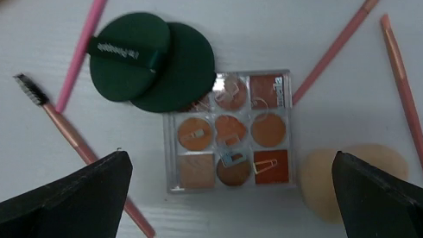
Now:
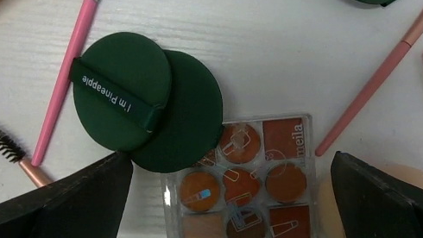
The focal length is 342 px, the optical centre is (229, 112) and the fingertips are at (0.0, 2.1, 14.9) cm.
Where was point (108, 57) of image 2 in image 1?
[120, 27]
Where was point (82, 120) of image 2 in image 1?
[95, 82]
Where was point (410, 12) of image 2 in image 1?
out of view
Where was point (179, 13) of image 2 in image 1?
out of view
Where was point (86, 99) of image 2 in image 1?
[99, 63]
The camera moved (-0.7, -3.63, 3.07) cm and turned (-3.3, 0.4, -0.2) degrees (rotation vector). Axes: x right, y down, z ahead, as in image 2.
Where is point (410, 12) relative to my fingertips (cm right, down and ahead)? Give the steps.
Same point in image 1: out of view, so can't triangulate
Depth ≈ 15.9 cm
Right of the camera = (x - centre x) * depth / focal length = (410 - 229) * 15.9 / 342 = 8.4 cm
Down from the camera = (y - centre y) * depth / focal length = (12 - 112) * 15.9 / 342 = -4.6 cm
Offset = (right, down, depth) - fingertips = (8.4, -4.6, 15.9) - (0.0, 2.1, 14.9) = (8.4, -6.7, 1.0) cm
Between the fingers? no
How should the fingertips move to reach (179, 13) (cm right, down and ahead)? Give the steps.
Same point in image 1: out of view, so can't triangulate
Depth ≈ 15.5 cm
Right of the camera = (x - centre x) * depth / focal length = (179 - 229) * 15.5 / 342 = -2.3 cm
Down from the camera = (y - centre y) * depth / focal length = (13 - 112) * 15.5 / 342 = -4.5 cm
Offset = (right, down, depth) - fingertips = (-2.3, -4.5, 15.5) - (0.0, 2.1, 14.9) = (-2.3, -6.6, 0.6) cm
Between the fingers? no
